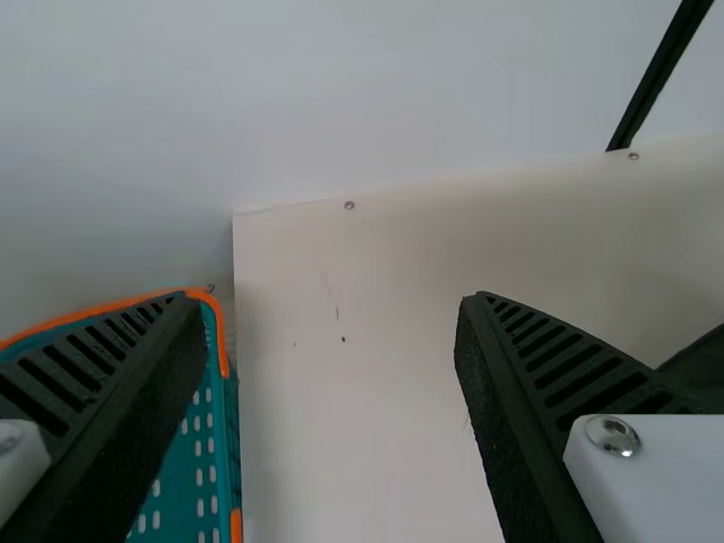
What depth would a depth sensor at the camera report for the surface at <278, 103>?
492 millimetres
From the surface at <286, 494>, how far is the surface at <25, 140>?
463 millimetres
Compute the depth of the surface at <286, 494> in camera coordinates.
426 millimetres
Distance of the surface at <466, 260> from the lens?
555 millimetres
